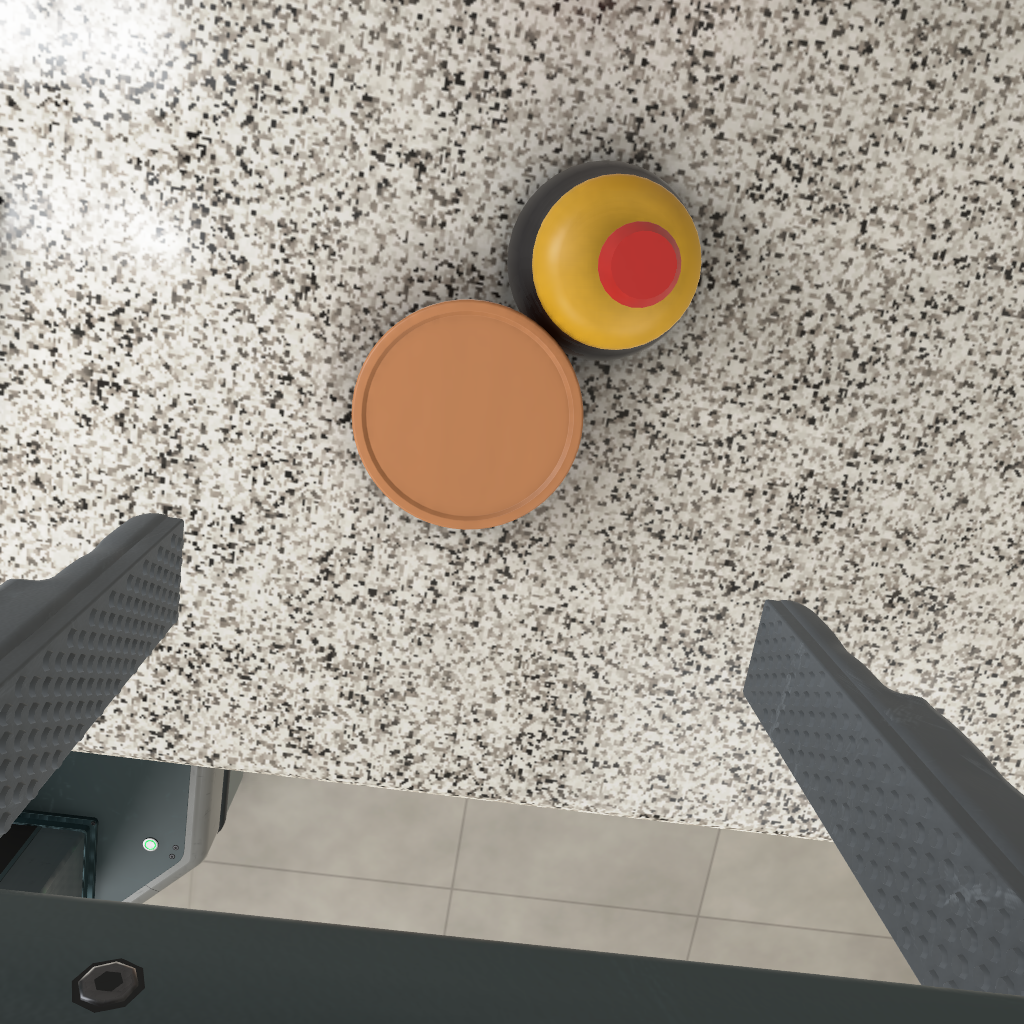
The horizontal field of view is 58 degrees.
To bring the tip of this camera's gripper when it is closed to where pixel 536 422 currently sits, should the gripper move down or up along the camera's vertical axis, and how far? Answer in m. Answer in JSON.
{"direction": "up", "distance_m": 0.066}

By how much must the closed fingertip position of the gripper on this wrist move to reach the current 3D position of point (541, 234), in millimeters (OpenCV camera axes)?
(22, -148, 214)

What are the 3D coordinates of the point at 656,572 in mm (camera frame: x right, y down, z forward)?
(83, 35, 531)

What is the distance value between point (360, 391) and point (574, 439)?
10.8 centimetres

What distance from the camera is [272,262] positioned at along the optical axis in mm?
478

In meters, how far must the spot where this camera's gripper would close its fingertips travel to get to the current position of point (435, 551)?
0.32

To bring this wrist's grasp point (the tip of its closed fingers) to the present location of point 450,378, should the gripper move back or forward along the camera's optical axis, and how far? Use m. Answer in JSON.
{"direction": "forward", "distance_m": 0.244}

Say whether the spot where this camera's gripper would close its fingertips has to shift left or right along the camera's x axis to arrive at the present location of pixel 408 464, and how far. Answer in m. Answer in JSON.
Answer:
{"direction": "left", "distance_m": 0.043}

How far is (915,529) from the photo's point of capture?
53.0 centimetres

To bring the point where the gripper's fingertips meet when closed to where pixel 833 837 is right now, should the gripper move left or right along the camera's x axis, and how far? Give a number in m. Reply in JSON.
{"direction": "right", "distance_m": 0.064}

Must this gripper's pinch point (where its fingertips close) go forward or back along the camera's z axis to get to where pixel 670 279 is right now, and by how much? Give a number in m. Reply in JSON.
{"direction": "forward", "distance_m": 0.156}

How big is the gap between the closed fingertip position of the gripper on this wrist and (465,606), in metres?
0.33

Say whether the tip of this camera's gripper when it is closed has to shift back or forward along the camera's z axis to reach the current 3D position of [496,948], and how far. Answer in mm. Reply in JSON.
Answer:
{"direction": "back", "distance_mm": 133}

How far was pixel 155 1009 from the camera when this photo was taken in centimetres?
6.3

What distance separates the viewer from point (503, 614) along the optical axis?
21.04 inches

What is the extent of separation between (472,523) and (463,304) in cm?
10.9

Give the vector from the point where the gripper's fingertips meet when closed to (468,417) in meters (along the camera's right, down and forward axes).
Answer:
(-0.013, -0.068, 0.249)

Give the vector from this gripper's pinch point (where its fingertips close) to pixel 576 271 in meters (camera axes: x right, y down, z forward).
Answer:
(0.038, -0.131, 0.212)

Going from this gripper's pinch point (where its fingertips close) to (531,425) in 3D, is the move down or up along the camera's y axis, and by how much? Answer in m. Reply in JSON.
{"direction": "up", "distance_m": 0.065}

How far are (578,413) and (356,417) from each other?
0.358ft
